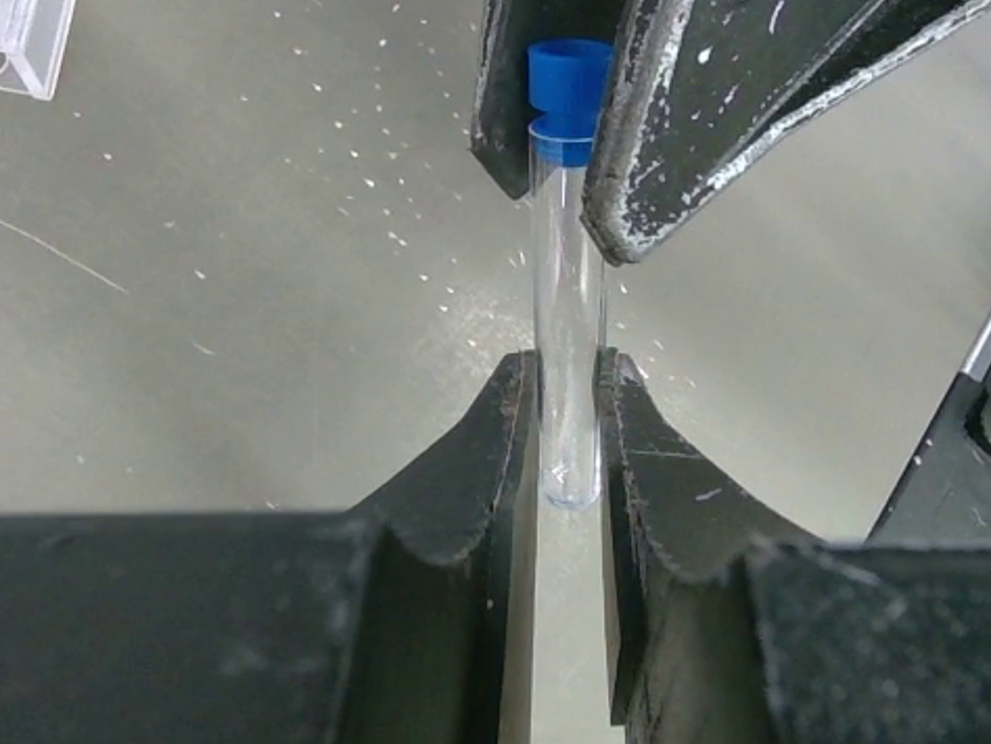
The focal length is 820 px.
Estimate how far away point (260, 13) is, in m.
0.289
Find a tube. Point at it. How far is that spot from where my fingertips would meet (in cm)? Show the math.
Where the fingertips would meet: pixel (570, 376), depth: about 14.9 cm
Tube: pixel (569, 70), depth: about 11.7 cm
Forward = object depth - fingertip depth = 11.7 - 14.9 = -3.2 cm
Right of the fingertips: about 0.0 cm
Down from the fingertips: about -4.8 cm
Total distance = sqrt(forward^2 + right^2 + down^2) = sqrt((-3.2)^2 + 0.0^2 + (-4.8)^2) = 5.8 cm
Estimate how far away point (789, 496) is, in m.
0.317
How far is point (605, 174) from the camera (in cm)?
10.3
